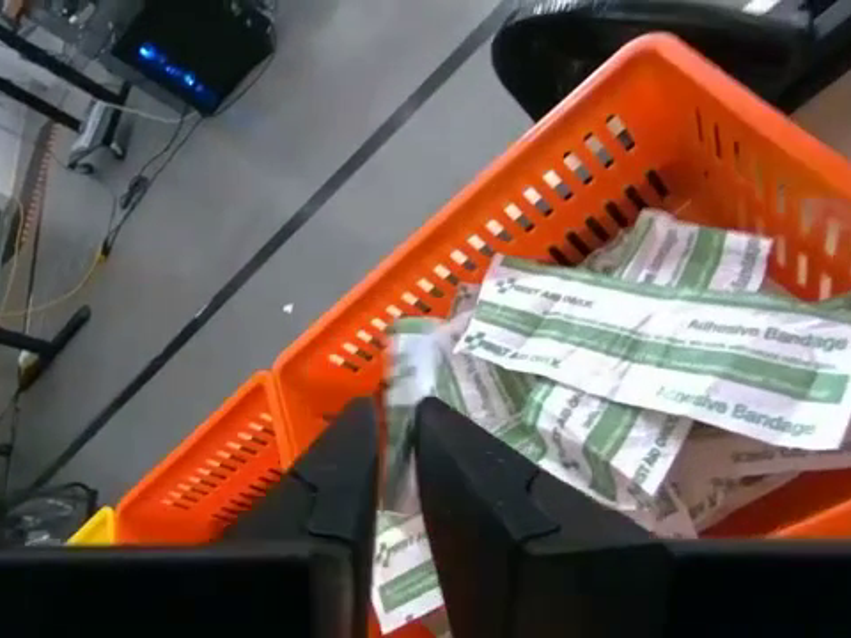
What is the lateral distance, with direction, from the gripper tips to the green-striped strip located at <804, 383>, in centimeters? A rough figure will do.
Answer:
8 centimeters to the right
